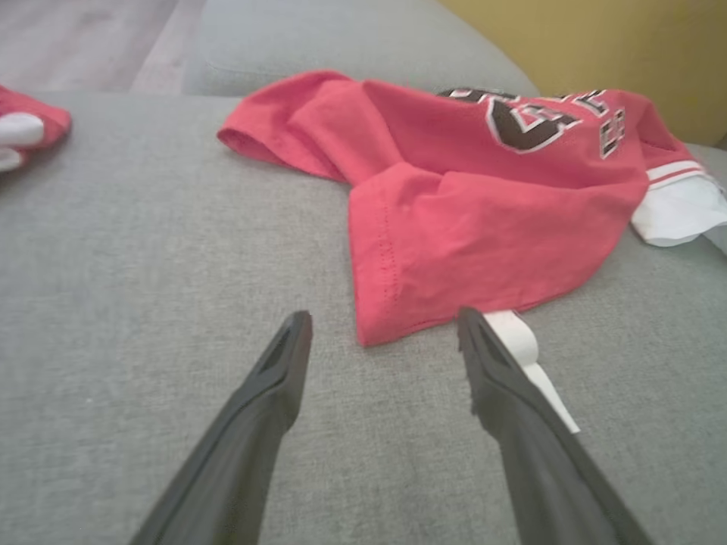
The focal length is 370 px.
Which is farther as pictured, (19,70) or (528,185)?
(19,70)

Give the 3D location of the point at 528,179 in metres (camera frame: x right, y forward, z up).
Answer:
(0.101, 0.224, 0.057)

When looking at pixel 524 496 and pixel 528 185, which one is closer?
pixel 524 496

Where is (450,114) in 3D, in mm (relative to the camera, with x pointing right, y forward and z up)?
(50, 215, 91)

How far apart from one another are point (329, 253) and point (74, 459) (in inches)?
5.14

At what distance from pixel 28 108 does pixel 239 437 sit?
307 mm

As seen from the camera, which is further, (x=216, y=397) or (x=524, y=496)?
(x=216, y=397)

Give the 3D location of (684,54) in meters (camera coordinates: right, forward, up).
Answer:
(0.448, 0.486, 0.307)

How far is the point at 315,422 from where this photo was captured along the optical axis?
138 mm

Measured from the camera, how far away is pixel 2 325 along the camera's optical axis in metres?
0.15

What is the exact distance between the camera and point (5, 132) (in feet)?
0.65

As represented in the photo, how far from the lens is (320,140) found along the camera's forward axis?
0.771 feet

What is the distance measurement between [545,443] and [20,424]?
165 mm

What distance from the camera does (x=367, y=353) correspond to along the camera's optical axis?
0.16 m

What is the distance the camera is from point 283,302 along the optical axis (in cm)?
17.2

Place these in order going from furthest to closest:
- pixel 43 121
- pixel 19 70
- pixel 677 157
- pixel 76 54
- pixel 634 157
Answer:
pixel 76 54 → pixel 19 70 → pixel 677 157 → pixel 634 157 → pixel 43 121

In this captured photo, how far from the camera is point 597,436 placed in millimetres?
148

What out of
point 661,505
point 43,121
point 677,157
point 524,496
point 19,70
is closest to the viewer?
point 524,496

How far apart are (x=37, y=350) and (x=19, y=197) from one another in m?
0.10

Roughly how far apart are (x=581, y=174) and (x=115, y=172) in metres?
0.28

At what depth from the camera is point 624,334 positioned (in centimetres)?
18.5

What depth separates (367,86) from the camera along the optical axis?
0.22m

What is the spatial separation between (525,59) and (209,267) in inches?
29.88
